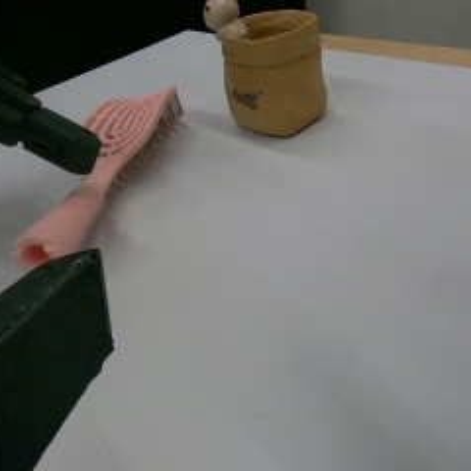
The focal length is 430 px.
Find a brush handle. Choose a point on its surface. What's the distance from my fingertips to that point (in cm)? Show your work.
Where the fingertips would meet: at (309, 259), depth ≈ 11.2 cm
Brush handle: at (52, 240), depth ≈ 23.8 cm
Forward = object depth - fingertip depth = 23.8 - 11.2 = 12.6 cm
Right of the fingertips ≈ -13.4 cm
Down from the fingertips ≈ -0.3 cm
Distance = √(forward² + right² + down²) = √(12.6² + (-13.4)² + (-0.3)²) = 18.4 cm
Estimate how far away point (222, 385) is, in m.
0.18
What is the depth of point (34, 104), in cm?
25.0
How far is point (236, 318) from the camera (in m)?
0.21
